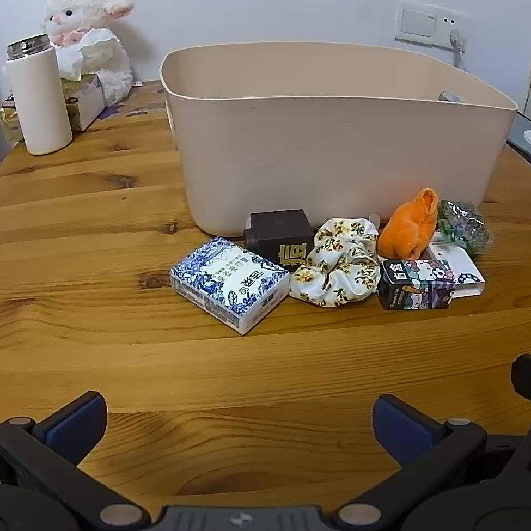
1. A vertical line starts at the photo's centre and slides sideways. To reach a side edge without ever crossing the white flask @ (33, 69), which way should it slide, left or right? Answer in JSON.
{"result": "right"}
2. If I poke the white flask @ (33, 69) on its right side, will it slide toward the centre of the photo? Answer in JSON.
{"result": "no"}
